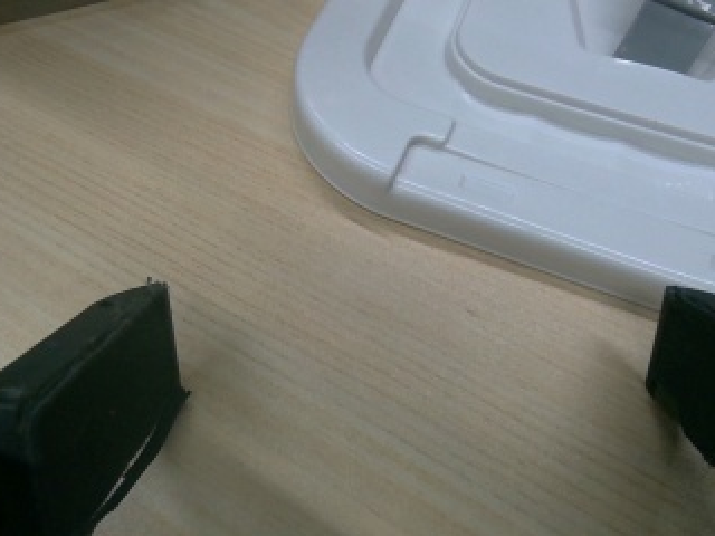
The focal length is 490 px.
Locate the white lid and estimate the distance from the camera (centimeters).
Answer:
(566,168), 11.0 centimeters

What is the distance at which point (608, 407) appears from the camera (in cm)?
9.3

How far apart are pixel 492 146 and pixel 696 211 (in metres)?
0.046

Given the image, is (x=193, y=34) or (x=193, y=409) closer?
(x=193, y=409)

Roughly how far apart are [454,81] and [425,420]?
84mm

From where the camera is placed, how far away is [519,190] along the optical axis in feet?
0.344

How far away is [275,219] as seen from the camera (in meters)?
0.115

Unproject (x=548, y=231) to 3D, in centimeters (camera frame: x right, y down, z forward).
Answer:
(4.0, -0.8, 10.0)

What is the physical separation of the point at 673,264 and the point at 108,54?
0.157m

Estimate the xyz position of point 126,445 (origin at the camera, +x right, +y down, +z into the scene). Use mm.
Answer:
(-32, 25, 68)

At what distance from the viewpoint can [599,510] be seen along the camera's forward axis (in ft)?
0.278

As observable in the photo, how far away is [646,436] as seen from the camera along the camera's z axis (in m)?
0.090

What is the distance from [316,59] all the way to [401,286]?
0.061m

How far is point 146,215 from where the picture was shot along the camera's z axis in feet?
0.380

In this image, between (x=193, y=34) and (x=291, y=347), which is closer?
(x=291, y=347)

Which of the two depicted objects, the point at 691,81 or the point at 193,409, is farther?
the point at 691,81

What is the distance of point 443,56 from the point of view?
5.06 inches

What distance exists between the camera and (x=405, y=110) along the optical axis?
113 mm
